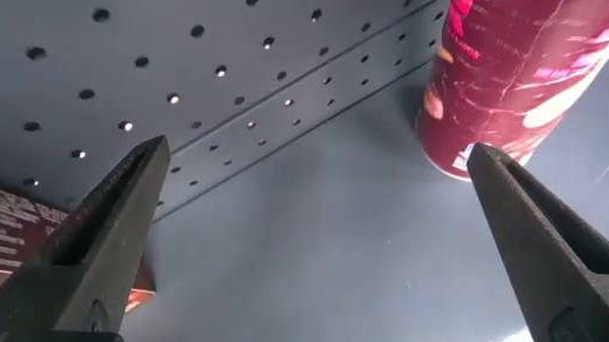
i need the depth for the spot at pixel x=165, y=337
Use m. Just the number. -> 0.220
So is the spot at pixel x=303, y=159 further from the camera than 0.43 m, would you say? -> No
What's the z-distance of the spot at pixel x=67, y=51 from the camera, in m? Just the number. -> 0.133
